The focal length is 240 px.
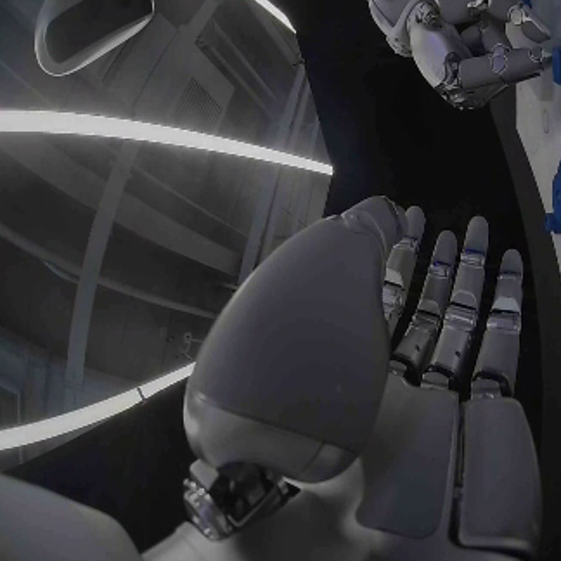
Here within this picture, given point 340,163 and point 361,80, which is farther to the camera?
point 340,163

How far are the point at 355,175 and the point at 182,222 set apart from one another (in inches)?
63.15

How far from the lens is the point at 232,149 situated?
161.3cm

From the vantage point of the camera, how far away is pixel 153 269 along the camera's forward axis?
203.2 centimetres

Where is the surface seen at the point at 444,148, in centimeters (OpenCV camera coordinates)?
(73.3, -46.9, 81.4)

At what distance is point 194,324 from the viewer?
2265mm

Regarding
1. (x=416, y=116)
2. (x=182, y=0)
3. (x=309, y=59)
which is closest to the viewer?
(x=416, y=116)

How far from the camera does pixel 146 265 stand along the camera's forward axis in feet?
6.527

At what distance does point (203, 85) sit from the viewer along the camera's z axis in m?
1.918

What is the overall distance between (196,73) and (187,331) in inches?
76.66

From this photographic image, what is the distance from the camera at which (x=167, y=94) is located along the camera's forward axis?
1.697m

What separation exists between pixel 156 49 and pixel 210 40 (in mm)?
548

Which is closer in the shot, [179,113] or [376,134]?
[376,134]

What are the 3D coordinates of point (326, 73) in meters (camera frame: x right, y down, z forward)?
(0.230, -0.952, 1.119)

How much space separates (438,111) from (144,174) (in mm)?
2183

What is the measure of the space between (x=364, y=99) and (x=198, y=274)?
1.902m

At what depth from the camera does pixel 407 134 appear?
3.052 ft

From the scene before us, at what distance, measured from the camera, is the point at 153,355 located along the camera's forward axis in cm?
218.4

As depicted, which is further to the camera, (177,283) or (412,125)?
(177,283)

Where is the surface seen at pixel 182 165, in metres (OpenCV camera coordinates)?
(-0.951, -0.816, 2.046)

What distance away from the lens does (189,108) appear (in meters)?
1.885

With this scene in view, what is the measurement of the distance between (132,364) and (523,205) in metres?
2.680

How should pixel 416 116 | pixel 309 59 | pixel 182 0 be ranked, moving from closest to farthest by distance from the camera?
1. pixel 416 116
2. pixel 309 59
3. pixel 182 0
